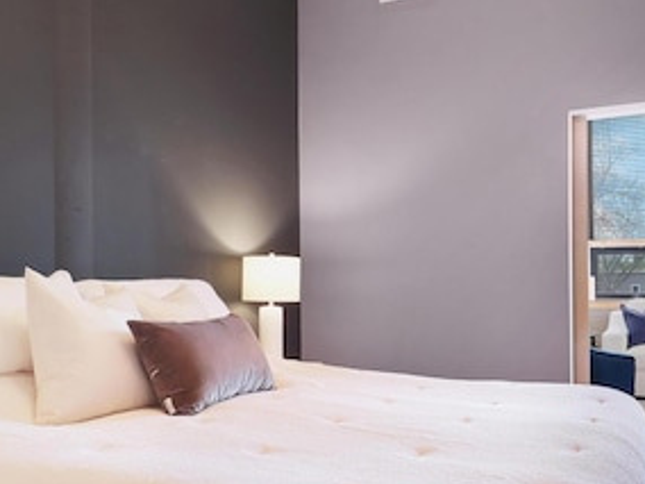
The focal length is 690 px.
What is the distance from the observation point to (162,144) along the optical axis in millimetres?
3408

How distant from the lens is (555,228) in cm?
373

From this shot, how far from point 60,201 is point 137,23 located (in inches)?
38.2

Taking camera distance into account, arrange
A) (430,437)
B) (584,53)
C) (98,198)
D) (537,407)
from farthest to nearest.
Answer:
(584,53) → (98,198) → (537,407) → (430,437)

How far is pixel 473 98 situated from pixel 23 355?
2838 mm

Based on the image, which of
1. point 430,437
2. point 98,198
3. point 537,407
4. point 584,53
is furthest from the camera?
point 584,53

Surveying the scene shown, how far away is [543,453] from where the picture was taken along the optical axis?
1539 mm

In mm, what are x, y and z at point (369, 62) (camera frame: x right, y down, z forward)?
(285, -1087, 4298)

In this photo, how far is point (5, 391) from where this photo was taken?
75.9 inches

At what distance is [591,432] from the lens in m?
1.74

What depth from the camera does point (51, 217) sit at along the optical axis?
2.83m

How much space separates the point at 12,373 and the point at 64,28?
5.06 feet

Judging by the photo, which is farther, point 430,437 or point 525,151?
point 525,151

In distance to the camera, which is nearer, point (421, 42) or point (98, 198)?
point (98, 198)

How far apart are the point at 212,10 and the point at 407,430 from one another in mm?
2780

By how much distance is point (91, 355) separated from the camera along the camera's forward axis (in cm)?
195

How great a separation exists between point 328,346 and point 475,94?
69.1 inches

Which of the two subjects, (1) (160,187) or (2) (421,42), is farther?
(2) (421,42)

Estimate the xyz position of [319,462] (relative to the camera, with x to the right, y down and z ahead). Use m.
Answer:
(-0.01, 0.48, 1.48)

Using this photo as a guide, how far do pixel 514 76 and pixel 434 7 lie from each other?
650 mm

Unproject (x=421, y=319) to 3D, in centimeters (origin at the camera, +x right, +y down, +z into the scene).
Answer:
(59, 47, 408)

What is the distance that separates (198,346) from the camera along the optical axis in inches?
83.7

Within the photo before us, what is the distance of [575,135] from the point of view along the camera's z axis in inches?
149
